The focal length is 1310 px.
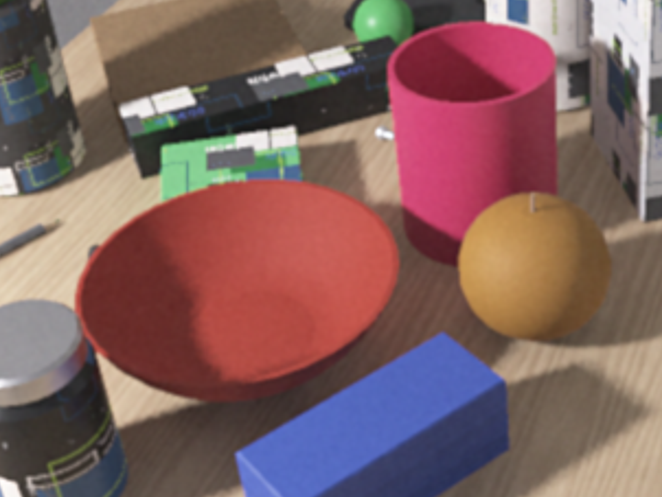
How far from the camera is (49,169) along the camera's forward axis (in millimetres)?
845

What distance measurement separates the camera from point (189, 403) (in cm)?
68.2

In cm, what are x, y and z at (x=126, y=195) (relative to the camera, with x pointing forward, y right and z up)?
(84.1, -13.1, 3.4)

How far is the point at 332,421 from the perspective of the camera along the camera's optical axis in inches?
23.39

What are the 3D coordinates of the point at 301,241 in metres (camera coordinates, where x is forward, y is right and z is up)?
(0.747, -0.017, 0.004)

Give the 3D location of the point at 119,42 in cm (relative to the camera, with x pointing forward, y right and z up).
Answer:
(96.6, -15.6, 15.2)

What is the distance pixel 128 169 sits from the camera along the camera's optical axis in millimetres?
865

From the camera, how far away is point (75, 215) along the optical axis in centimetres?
82.9

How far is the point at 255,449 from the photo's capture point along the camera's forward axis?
58.6 cm

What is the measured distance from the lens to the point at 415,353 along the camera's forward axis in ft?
2.044

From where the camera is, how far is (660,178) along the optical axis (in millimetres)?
740

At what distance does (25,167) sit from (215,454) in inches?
10.87

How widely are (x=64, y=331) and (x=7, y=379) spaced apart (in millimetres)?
35

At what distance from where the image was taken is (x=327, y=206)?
0.739m
